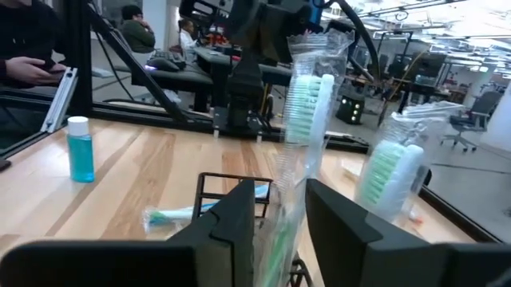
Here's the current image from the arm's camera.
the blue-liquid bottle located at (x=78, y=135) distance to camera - 34 centimetres
